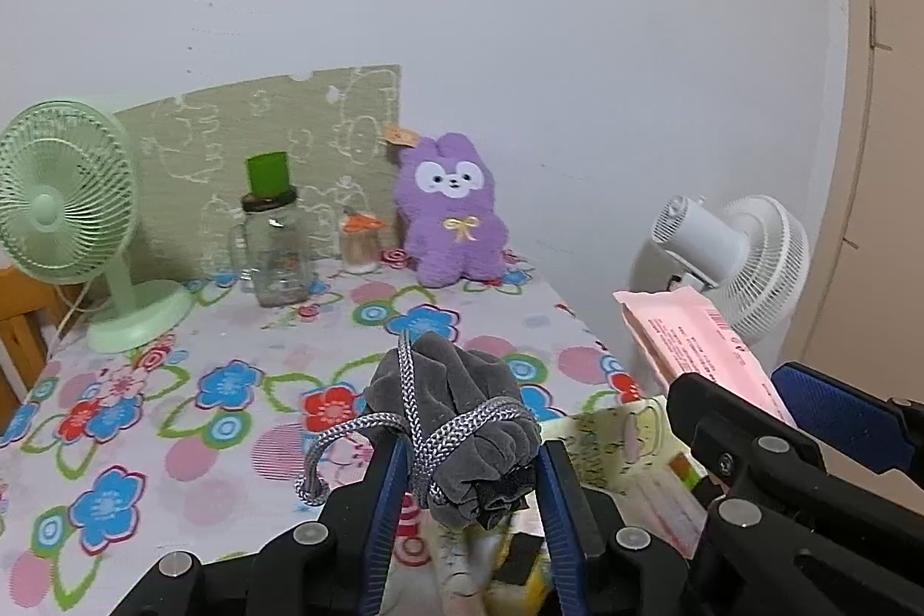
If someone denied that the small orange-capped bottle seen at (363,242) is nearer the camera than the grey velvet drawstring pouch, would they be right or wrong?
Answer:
right
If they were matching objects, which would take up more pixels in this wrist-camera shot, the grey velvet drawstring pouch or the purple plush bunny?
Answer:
the grey velvet drawstring pouch
